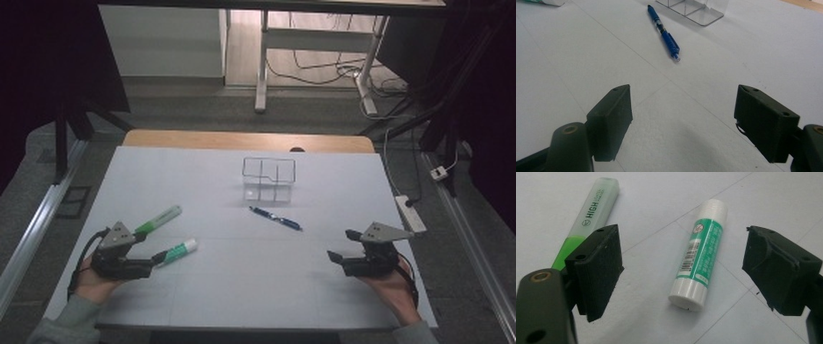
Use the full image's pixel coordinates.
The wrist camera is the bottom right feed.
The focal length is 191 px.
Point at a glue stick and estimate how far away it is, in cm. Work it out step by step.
Pixel: (700, 255)
Edge pixels: (687, 250), (714, 258)
Span in the image = sqrt((714 - 687)^2 + (258 - 250)^2) = 28 px
Real span ≈ 2.1 cm
Distance from the camera = focal length * real span / span in the image = 191 * 2.1 / 28 = 14.3 cm
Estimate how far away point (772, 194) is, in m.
0.210
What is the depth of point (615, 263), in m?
0.102
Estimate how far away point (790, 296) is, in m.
0.077
